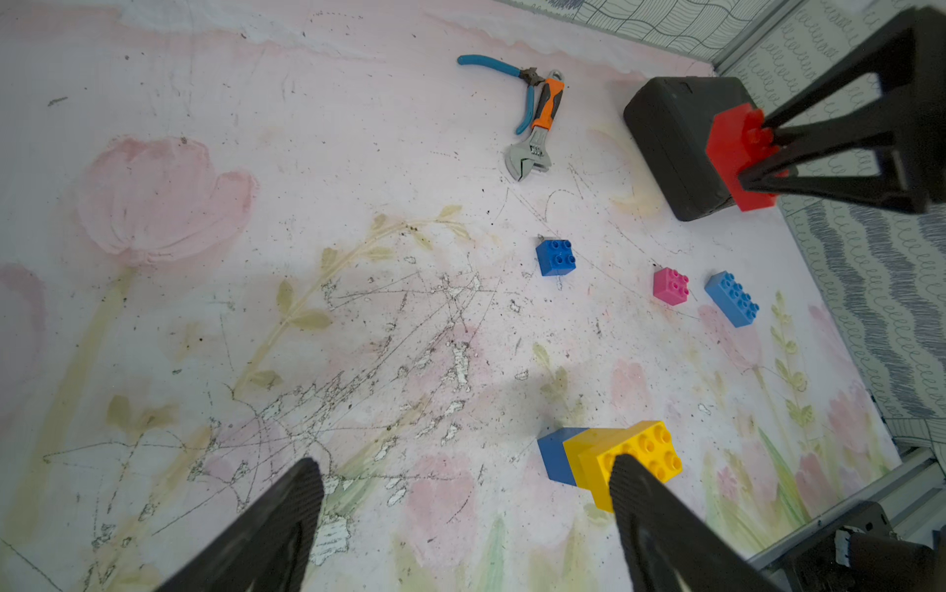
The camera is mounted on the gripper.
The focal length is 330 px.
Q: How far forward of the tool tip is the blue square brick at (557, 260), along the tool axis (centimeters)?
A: 26 centimeters
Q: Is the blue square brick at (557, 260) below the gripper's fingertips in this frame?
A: No
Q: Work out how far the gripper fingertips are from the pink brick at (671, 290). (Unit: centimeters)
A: 39 centimeters
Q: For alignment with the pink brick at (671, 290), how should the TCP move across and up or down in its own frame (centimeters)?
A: Right by 24 centimeters; down by 9 centimeters
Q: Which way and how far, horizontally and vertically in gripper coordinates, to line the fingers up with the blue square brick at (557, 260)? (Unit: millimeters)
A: Right by 94 millimeters; down by 43 millimeters
